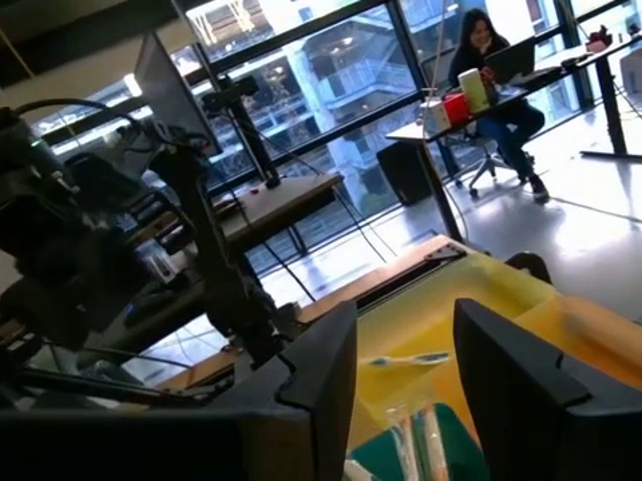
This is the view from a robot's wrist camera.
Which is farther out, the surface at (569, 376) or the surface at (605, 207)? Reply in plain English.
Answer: The surface at (605, 207) is farther.
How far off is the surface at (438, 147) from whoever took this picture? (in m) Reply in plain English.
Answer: Its depth is about 3.66 meters.
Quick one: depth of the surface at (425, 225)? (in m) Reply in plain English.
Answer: About 3.23 meters.
